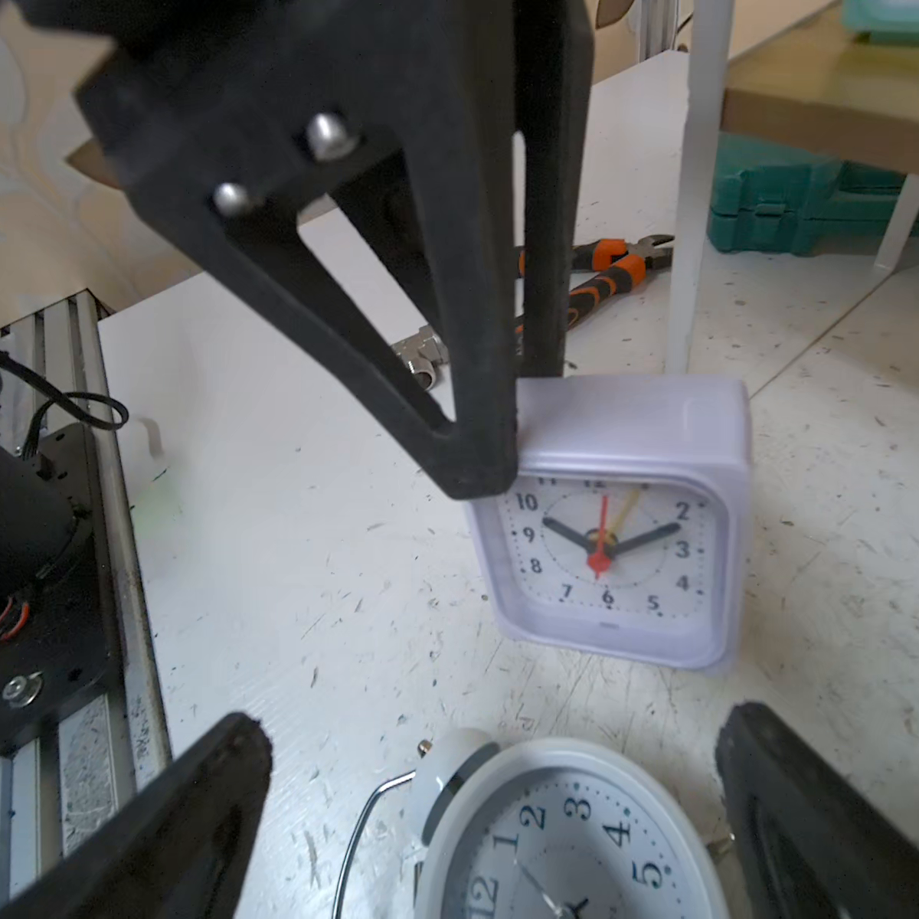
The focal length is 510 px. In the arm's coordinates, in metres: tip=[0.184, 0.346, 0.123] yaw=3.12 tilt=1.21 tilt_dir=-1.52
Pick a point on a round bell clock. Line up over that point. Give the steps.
Round bell clock: pixel (564, 843)
Where the gripper would land: (531, 818)
Gap right in the picture ≈ 0.008 m
Gap up in the picture ≈ -0.006 m
Picture right, in the arm's axes = (cos(yaw), sin(yaw)) = (cos(3.12), sin(3.12)) = (-1.000, 0.022)
Picture up, in the arm's axes = (-sin(yaw), cos(yaw)) = (-0.022, -1.000)
Move = gap right × picture right + gap up × picture up = 0.008 × (-1.000, 0.022) + (-0.006) × (-0.022, -1.000) = (-0.008, 0.006) m
Goal = tip + move = (0.184, 0.346) + (-0.008, 0.006) = (0.176, 0.352) m
Length of the move = √((-0.008)² + 0.006²) = 0.010 m
Already lined up (within 0.02 m)? 0.010 < 0.02, so yes
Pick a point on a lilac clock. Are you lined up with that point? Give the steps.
Lilac clock: pixel (619, 541)
Where the gripper would land: (531, 818)
Gap right in the picture ≈ 0.030 m
Gap up in the picture ≈ 0.038 m
Picture right, in the arm's axes = (cos(yaw), sin(yaw)) = (cos(3.12), sin(3.12)) = (-1.000, 0.022)
Picture up, in the arm's axes = (-sin(yaw), cos(yaw)) = (-0.022, -1.000)
Move = gap right × picture right + gap up × picture up = 0.030 × (-1.000, 0.022) + 0.038 × (-0.022, -1.000) = (-0.031, -0.037) m
Goal = tip + move = (0.184, 0.346) + (-0.031, -0.037) = (0.153, 0.309) m
Length of the move = √((-0.031)² + (-0.037)²) = 0.048 m
Lined up (within 0.02 m)? 0.048 ≥ 0.02, so no
